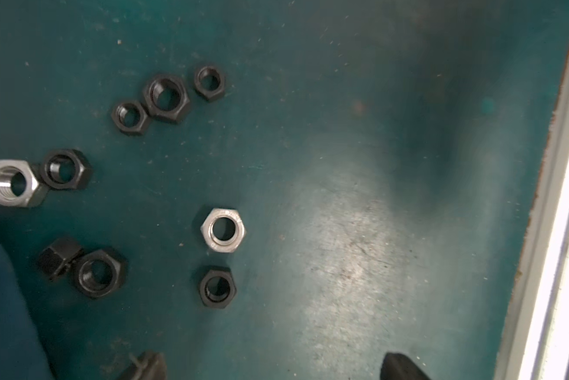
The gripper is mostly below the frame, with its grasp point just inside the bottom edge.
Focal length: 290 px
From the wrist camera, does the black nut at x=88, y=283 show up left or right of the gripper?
Left
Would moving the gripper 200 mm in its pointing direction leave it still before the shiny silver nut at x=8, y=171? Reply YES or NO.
NO
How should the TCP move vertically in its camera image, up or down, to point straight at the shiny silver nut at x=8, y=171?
Up
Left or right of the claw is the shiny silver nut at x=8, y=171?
Left
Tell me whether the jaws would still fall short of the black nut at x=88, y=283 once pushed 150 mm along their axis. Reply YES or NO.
NO
